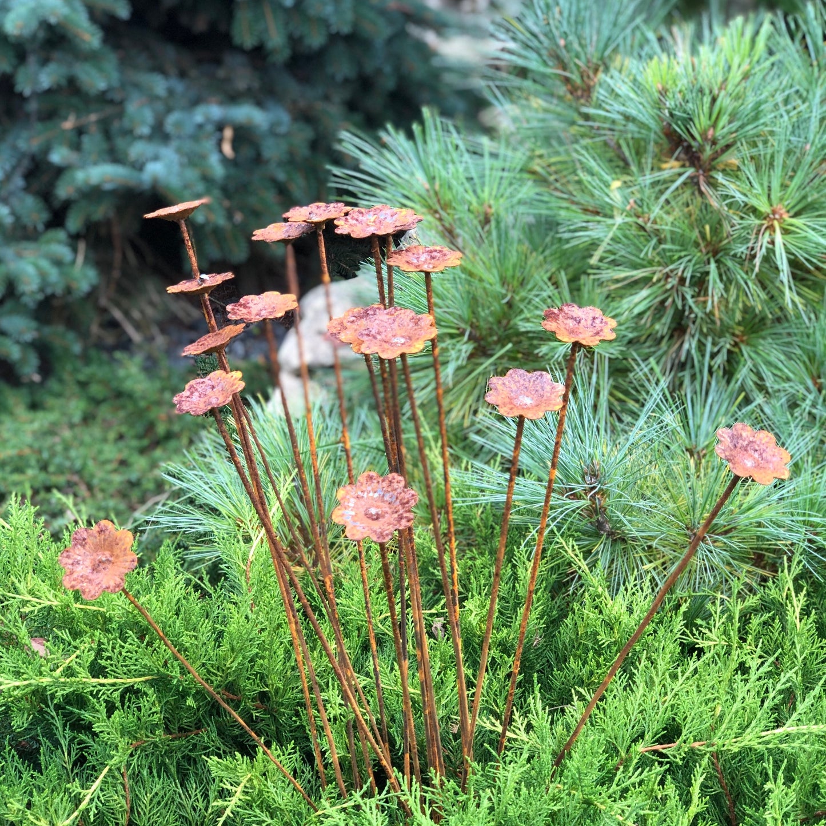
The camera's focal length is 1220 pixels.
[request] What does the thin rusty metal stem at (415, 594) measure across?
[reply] 6 millimetres
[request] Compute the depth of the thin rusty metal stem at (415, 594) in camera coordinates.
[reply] 1081 millimetres
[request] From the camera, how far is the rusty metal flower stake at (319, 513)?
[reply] 1162 millimetres
